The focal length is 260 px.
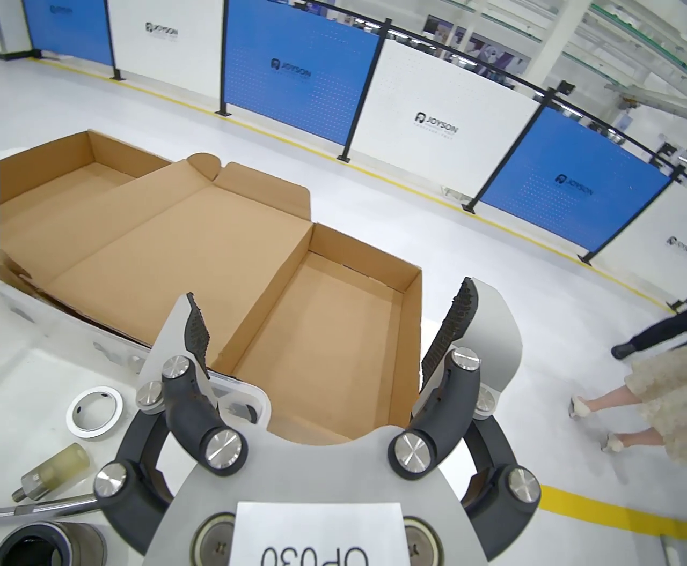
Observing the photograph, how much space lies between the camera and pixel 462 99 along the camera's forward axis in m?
2.152

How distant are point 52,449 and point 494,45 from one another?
4695 mm

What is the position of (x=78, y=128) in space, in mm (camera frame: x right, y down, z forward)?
(-1797, -1111, 1842)

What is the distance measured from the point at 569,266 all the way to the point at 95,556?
337.7 cm

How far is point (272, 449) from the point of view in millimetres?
61

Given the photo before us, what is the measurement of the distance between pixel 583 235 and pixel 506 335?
11.591 feet

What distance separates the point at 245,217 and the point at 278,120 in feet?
8.952

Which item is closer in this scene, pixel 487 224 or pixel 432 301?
pixel 432 301

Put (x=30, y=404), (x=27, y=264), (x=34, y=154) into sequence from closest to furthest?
(x=30, y=404) → (x=27, y=264) → (x=34, y=154)

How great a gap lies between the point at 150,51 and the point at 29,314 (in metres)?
3.489

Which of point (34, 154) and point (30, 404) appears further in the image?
point (34, 154)

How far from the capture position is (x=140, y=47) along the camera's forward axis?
8.041 feet

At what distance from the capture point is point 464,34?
2937 mm

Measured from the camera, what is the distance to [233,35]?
2240 millimetres

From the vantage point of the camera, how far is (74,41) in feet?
8.205

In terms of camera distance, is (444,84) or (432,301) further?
(444,84)

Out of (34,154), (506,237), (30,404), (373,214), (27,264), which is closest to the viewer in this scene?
(30,404)

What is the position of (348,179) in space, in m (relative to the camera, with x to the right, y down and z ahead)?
(0.211, -0.886, 2.344)

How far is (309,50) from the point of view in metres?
2.197

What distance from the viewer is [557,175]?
223.7cm

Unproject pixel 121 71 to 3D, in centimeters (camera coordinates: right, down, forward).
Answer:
(-217.4, -225.0, 267.5)

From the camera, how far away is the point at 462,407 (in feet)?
0.229

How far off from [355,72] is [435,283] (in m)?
2.005
